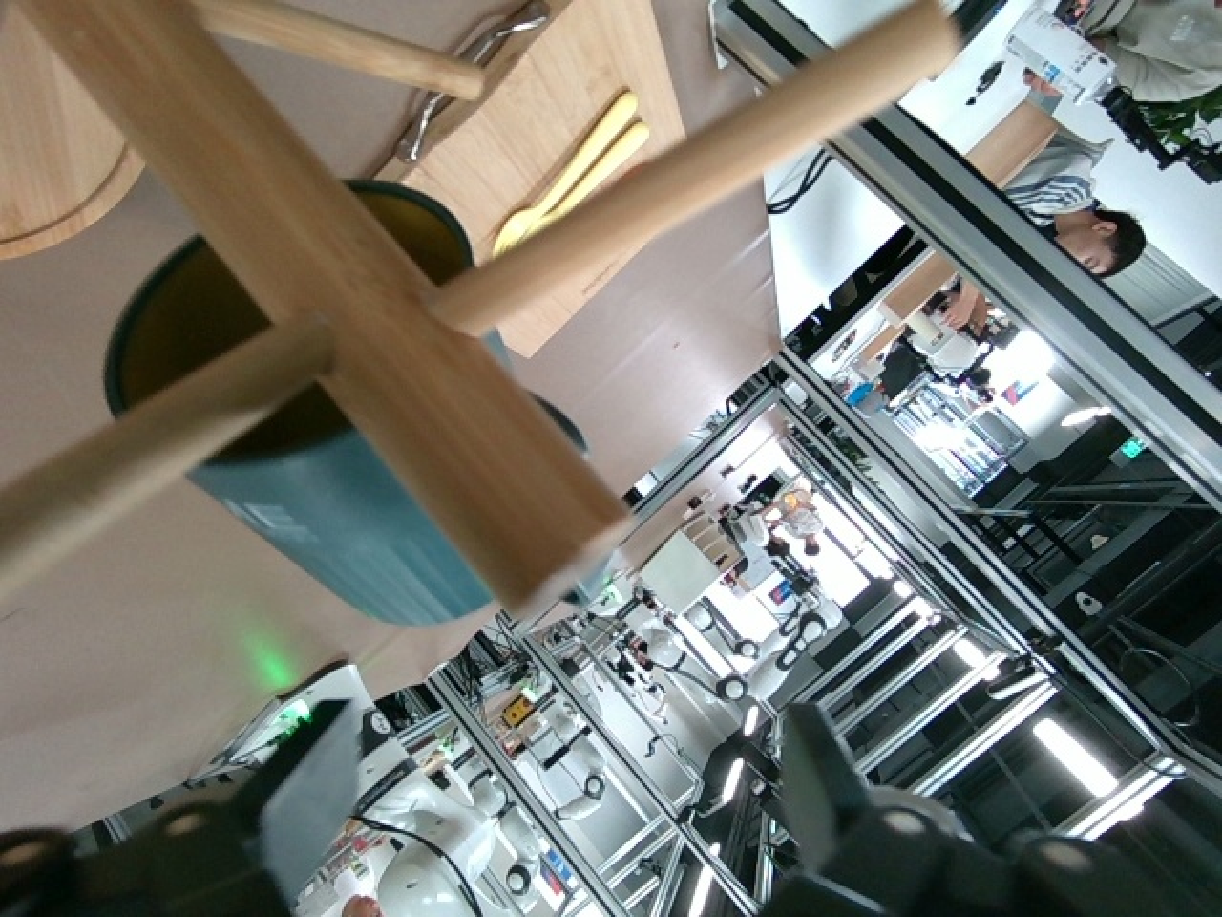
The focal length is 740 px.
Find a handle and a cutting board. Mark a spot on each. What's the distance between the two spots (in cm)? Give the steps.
Handle: pixel (613, 123), depth ≈ 51.8 cm
Cutting board: pixel (499, 161), depth ≈ 47.6 cm
Offset across the image ≈ 8.6 cm
Depth offset = 51.8 - 47.6 = 4.2 cm
Total distance = sqrt(offset across the image^2 + depth offset^2) = sqrt(8.6^2 + 4.2^2) = 9.6 cm
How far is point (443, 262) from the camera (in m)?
0.15
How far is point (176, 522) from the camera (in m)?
0.56
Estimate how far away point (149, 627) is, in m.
0.66
